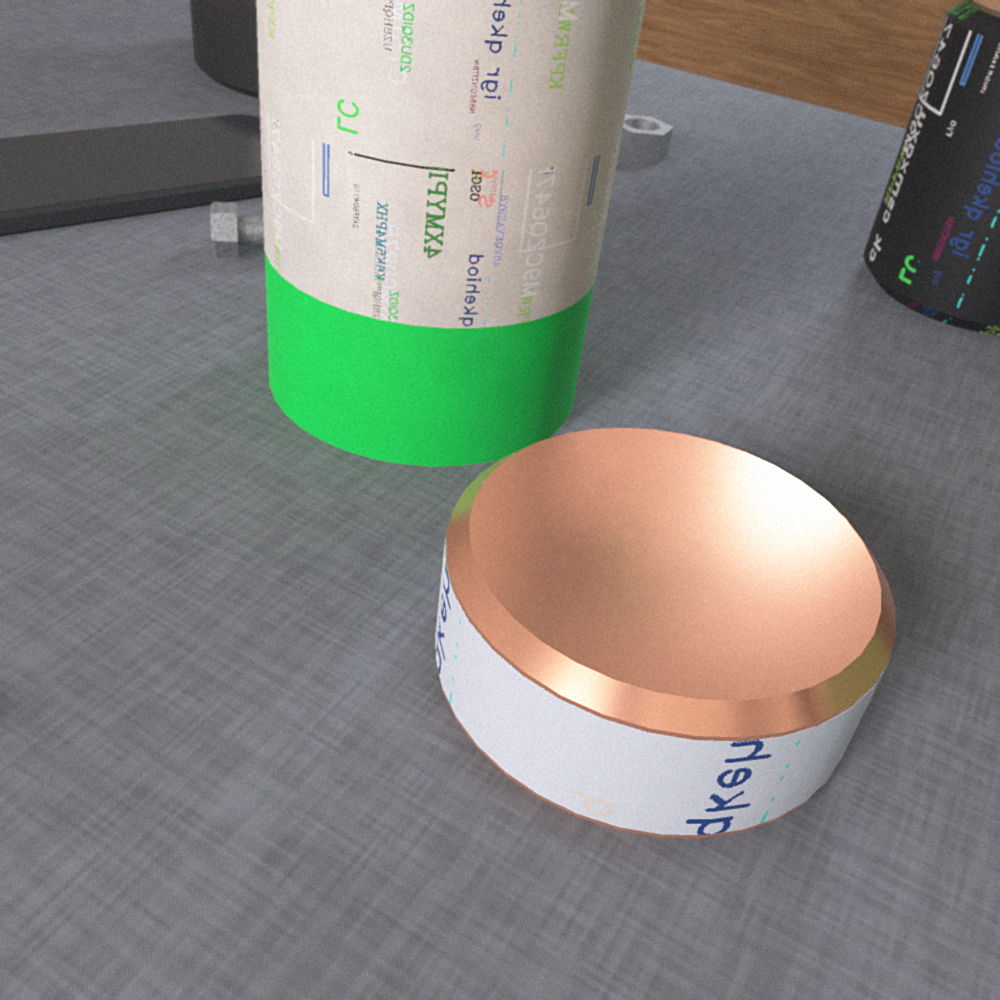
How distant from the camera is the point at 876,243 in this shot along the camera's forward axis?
376 mm

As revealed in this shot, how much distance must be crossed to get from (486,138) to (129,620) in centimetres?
12.3

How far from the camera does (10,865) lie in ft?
0.533

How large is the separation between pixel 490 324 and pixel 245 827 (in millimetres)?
124

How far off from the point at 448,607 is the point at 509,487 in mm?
28

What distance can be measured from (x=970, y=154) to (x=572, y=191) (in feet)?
0.575

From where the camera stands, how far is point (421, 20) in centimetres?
19.6

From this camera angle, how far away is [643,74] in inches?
23.19

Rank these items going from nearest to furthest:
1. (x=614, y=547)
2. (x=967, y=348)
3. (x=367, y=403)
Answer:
(x=614, y=547) → (x=367, y=403) → (x=967, y=348)

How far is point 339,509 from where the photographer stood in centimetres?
24.3

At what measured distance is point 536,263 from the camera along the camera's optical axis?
0.235m

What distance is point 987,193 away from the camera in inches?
13.04

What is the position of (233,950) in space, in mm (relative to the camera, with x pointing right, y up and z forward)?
(-41, -69, 156)

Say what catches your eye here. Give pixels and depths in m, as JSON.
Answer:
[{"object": "nut", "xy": [644, 140], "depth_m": 0.459}]

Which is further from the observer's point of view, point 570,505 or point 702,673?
point 570,505

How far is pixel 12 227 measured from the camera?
335mm

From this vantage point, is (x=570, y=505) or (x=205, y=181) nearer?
(x=570, y=505)

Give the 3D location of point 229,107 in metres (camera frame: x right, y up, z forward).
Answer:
(-0.123, 0.179, 0.464)
